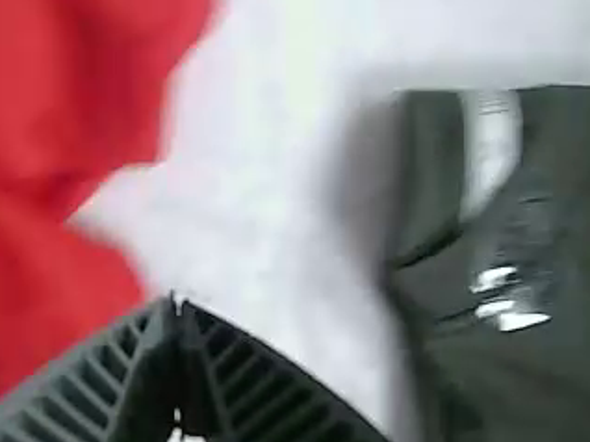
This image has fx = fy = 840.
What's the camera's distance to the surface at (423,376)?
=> 256 mm
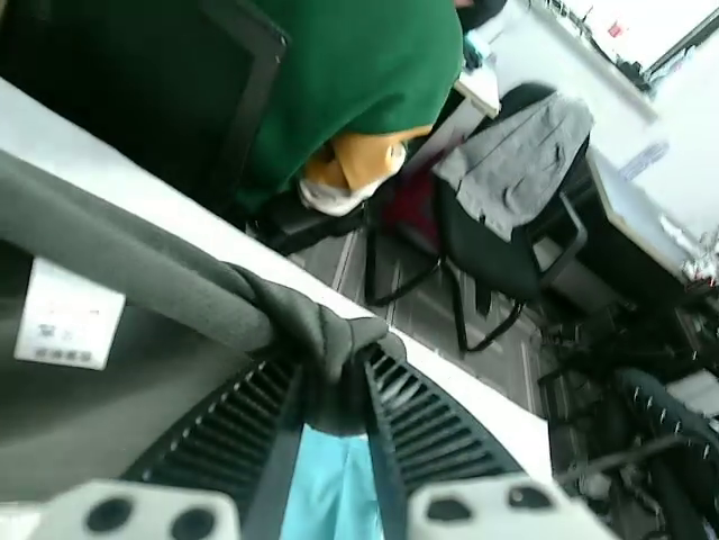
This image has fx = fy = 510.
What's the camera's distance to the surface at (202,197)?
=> 680 mm
